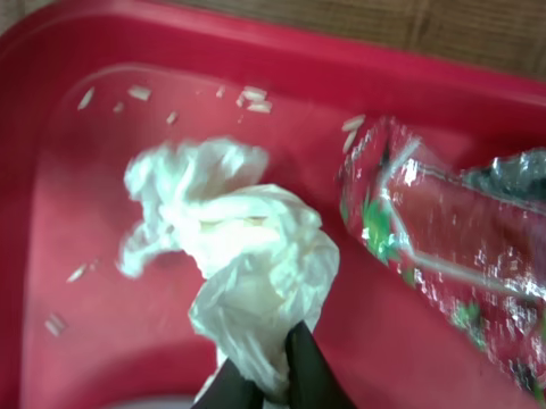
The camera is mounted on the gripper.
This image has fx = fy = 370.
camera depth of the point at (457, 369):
11.7 centimetres
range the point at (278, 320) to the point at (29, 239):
9.3 centimetres
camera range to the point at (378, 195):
10.2 centimetres
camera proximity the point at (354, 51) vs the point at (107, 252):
the point at (354, 51)
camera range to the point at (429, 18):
10.0 centimetres
